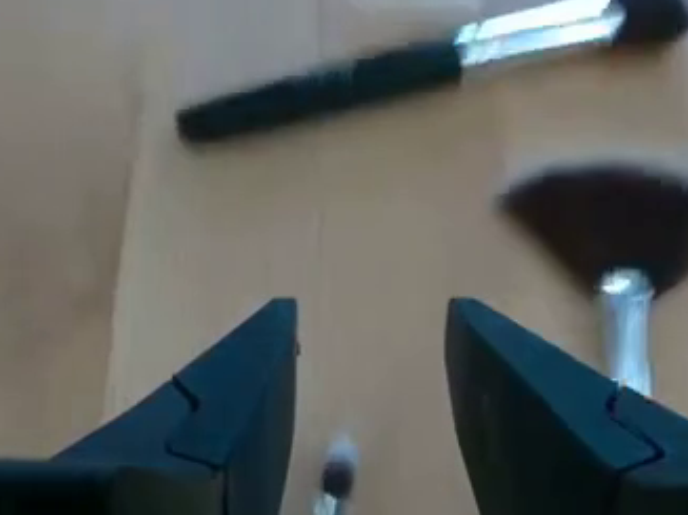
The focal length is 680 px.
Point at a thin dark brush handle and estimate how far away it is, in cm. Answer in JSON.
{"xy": [360, 83], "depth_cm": 17.6}
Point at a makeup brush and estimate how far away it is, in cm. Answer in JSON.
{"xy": [632, 15], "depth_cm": 18.9}
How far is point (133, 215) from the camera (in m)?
0.163
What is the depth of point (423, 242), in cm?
16.3
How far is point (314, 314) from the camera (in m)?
0.154
